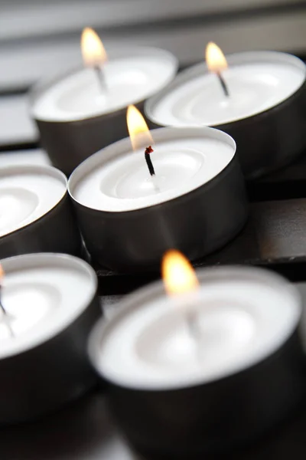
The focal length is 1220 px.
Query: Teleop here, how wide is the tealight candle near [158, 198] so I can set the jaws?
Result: 0.036 m
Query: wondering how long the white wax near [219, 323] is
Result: 0.038 m
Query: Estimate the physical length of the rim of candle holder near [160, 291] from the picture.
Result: 0.040 m
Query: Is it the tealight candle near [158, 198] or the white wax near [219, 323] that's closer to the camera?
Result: the white wax
